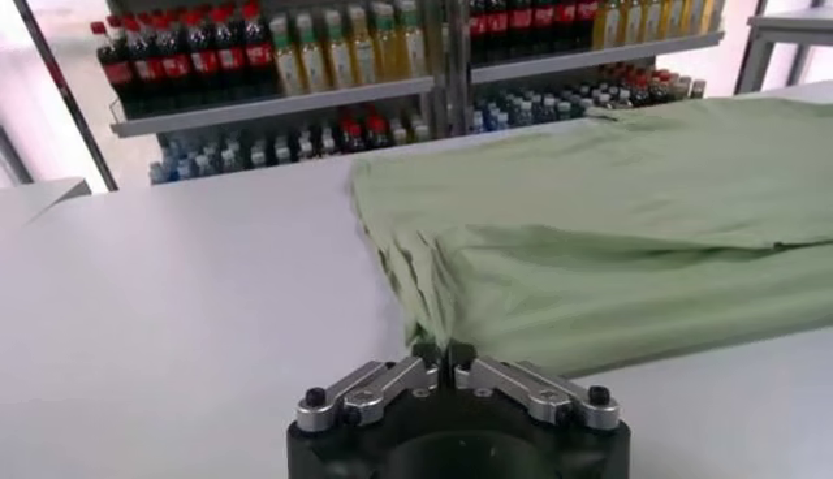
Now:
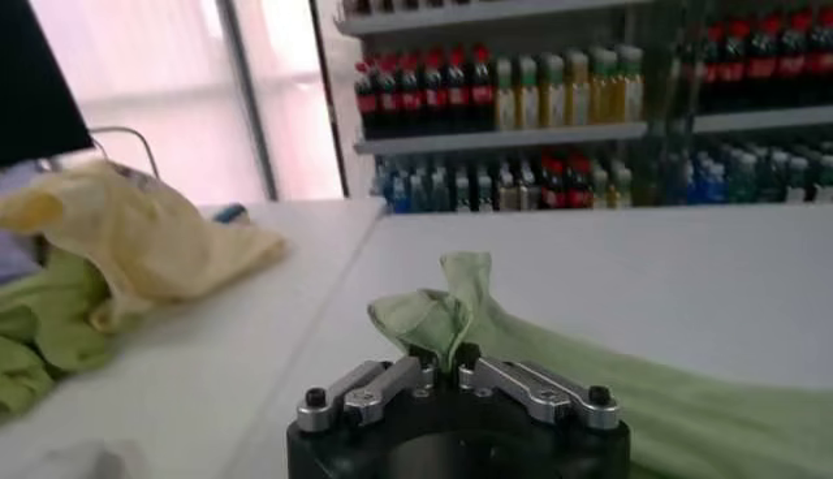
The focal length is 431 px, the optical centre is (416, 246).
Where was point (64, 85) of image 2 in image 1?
out of view
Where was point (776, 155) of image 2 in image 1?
[546, 100]
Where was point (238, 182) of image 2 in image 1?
out of view
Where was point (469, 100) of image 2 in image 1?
[244, 63]
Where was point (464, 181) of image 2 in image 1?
[260, 155]
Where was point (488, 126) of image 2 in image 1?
[273, 91]
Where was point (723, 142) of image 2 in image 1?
[508, 92]
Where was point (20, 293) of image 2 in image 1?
out of view
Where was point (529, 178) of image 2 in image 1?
[329, 145]
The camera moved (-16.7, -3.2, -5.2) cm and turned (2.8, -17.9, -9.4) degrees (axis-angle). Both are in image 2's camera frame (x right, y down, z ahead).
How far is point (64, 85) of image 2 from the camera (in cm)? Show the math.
In image 1: out of view, so can't triangulate
Estimated depth ≈ 90.9 cm
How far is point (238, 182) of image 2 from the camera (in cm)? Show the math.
In image 1: out of view, so can't triangulate
Estimated depth ≈ 222.4 cm
